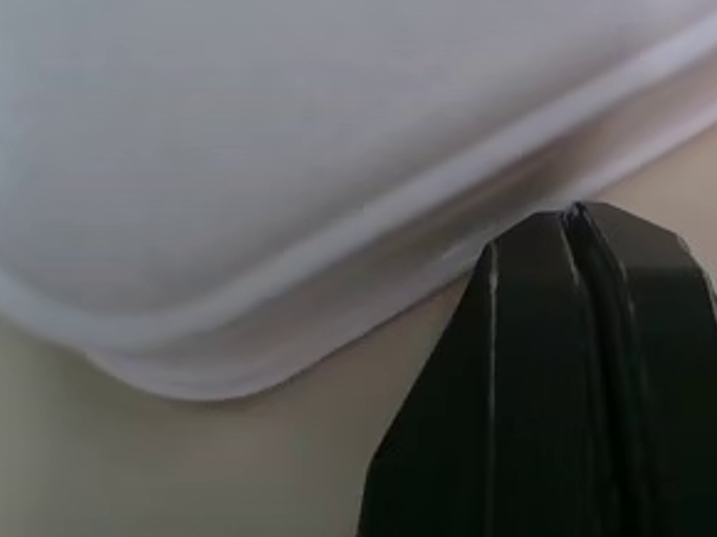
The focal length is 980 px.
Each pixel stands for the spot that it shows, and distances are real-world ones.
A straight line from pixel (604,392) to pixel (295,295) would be 1.1 in long.
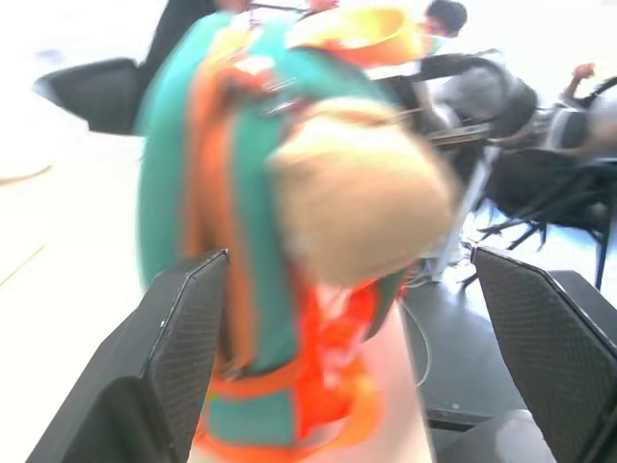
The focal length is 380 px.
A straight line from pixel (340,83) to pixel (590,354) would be 5.1 in long.
